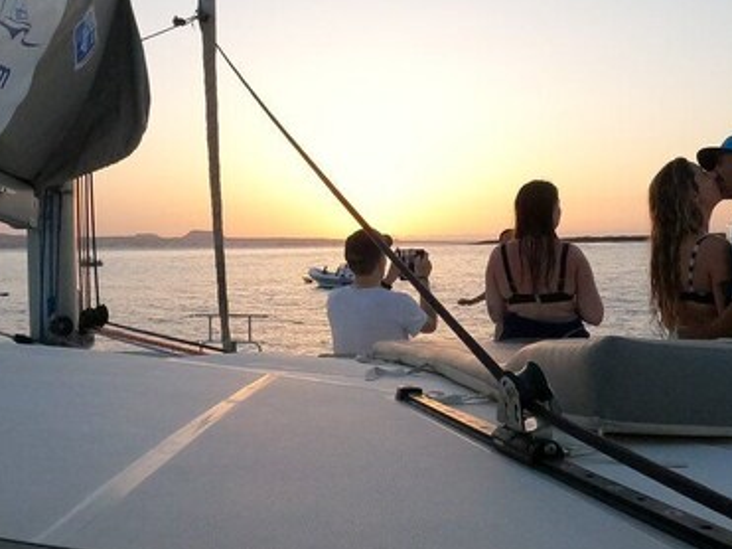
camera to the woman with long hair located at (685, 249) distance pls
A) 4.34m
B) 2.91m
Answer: A
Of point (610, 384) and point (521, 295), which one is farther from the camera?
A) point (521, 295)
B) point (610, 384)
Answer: A
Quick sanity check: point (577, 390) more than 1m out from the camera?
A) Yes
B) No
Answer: A
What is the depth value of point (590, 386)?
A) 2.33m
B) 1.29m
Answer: A
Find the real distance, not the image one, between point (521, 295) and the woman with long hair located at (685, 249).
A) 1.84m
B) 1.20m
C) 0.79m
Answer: C
